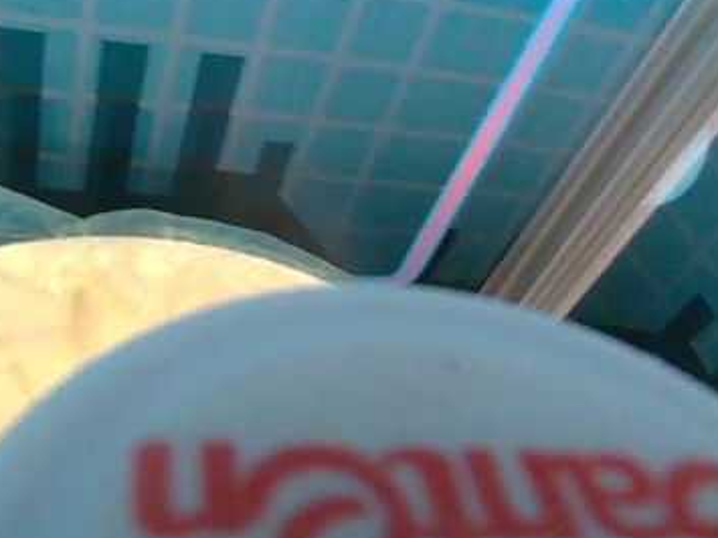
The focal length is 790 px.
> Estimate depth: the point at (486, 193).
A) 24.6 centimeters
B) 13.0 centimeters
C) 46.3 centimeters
C)
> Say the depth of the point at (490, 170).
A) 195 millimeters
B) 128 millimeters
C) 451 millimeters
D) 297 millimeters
C)
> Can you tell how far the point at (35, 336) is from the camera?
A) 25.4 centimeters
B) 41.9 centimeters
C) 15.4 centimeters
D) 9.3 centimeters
A)
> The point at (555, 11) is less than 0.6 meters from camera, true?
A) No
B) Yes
B)
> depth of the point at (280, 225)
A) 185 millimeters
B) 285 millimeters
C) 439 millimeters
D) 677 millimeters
C)
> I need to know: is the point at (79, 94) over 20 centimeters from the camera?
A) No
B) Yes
B)
